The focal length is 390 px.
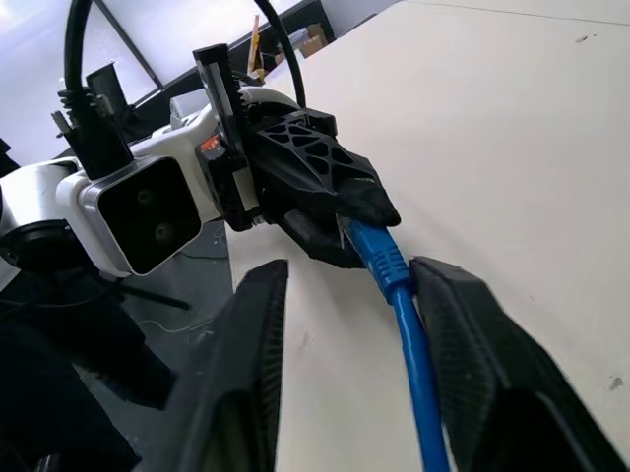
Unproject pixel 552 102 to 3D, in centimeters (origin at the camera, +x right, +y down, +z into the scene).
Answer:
(17.9, -9.8, 28.3)

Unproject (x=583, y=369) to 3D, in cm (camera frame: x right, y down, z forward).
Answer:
(11.6, 5.7, 16.4)

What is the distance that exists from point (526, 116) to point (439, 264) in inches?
9.94

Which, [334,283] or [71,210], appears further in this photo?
[334,283]

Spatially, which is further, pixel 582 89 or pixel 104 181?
pixel 582 89

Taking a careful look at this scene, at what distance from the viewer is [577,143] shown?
24.7 centimetres

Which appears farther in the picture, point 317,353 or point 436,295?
point 317,353

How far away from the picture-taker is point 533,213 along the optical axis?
227 millimetres

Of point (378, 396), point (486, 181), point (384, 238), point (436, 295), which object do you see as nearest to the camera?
point (436, 295)

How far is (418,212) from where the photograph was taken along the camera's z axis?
0.271 m

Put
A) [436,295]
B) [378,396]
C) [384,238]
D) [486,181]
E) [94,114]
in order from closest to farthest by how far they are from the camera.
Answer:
1. [436,295]
2. [384,238]
3. [94,114]
4. [378,396]
5. [486,181]

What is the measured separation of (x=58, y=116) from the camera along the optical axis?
151 millimetres

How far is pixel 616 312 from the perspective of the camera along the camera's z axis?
0.173m

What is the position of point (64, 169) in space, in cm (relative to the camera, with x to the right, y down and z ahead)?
(-17.5, -4.8, 27.4)

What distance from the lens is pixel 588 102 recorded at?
0.266 meters

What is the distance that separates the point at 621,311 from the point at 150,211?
21.2 cm

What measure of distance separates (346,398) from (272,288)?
15.0 centimetres

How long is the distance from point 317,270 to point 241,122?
0.144 meters

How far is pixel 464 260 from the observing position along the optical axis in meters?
0.228

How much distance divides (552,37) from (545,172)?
6.91 inches

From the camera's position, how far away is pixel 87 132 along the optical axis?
15.0 centimetres

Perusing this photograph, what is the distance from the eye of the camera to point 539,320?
186mm

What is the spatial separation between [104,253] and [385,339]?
5.88 inches
